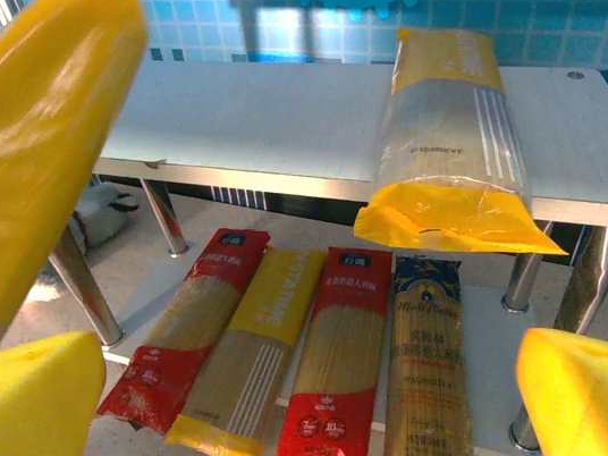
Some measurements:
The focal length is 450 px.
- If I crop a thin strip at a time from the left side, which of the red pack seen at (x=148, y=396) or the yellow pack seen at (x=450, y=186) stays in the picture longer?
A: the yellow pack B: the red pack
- A
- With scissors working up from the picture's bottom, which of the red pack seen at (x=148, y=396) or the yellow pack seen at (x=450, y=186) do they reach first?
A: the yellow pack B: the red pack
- B
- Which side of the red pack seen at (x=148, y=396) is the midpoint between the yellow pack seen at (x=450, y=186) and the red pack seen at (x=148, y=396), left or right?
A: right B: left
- A
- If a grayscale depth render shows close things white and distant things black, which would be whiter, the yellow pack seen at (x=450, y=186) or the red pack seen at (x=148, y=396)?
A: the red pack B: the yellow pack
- B
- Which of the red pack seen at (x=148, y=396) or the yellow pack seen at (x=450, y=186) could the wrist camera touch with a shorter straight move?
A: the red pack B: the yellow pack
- B
